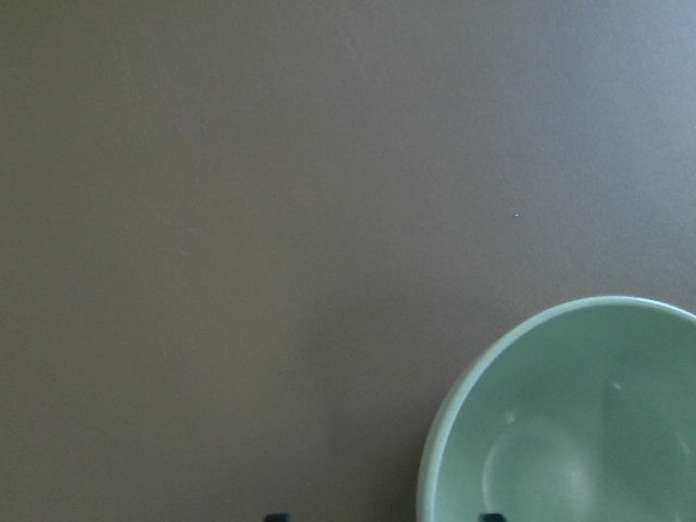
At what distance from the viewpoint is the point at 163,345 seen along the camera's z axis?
0.626ft

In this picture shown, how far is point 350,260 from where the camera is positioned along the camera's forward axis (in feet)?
0.686

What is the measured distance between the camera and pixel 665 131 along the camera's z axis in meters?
0.248

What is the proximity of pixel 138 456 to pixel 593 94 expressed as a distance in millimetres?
255

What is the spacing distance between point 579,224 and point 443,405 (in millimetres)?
104

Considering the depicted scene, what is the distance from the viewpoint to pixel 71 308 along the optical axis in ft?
0.619

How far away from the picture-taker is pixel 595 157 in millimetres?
238

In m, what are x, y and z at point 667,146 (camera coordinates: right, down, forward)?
(0.156, -0.058, 0.246)

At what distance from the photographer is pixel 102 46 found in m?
0.213

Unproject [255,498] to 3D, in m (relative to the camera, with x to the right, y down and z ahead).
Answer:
(-0.034, 0.085, 0.184)

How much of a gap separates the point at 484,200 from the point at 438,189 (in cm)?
2.1

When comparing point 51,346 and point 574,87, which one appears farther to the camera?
point 574,87

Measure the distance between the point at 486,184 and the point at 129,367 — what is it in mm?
165

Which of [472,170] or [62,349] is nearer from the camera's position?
[62,349]

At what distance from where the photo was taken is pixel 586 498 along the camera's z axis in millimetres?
195

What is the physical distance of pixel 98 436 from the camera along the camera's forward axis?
18.1cm

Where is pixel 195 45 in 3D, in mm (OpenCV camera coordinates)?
(-67, -95, 219)

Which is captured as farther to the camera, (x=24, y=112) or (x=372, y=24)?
(x=372, y=24)

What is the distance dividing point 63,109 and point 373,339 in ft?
0.513

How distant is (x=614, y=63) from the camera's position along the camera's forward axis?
25.2cm

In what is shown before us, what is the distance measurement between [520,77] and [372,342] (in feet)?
0.478
